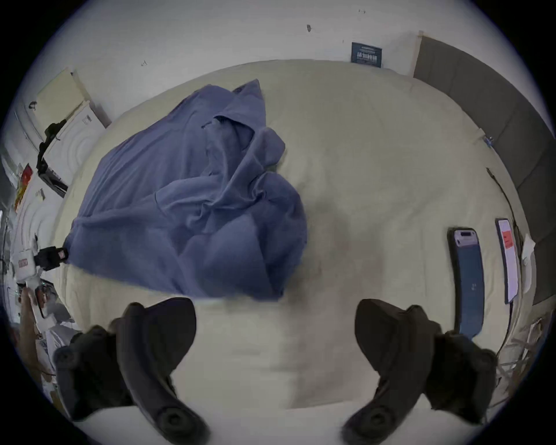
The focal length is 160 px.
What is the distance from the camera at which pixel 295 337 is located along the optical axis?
116 mm

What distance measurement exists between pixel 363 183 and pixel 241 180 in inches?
5.30

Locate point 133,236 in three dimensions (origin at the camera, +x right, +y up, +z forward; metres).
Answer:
(-0.202, -0.019, 0.170)

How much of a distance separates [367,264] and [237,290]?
0.394 ft

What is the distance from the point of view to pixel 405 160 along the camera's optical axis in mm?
176

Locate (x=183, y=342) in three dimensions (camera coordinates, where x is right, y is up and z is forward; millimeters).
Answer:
(-49, -62, 61)

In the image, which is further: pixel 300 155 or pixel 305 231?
pixel 300 155

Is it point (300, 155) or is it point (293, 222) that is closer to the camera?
point (293, 222)

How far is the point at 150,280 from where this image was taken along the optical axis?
147 millimetres

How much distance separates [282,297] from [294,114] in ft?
0.88

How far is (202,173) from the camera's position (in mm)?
196

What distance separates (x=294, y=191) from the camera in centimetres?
16.5

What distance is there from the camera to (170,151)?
0.771ft

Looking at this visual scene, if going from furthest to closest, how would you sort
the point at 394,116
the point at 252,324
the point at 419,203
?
the point at 394,116, the point at 419,203, the point at 252,324

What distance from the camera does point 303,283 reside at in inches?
5.30

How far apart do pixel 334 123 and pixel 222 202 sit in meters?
0.20

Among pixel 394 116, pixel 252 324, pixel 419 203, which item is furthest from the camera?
pixel 394 116

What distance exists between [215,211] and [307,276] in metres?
0.11

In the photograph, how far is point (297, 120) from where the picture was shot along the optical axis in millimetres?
228

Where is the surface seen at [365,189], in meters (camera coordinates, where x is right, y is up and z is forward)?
(0.097, 0.037, 0.165)

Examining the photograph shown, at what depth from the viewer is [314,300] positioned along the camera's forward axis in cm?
12.7

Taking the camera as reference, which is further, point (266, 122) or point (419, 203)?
point (266, 122)

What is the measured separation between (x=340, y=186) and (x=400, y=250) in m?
0.09
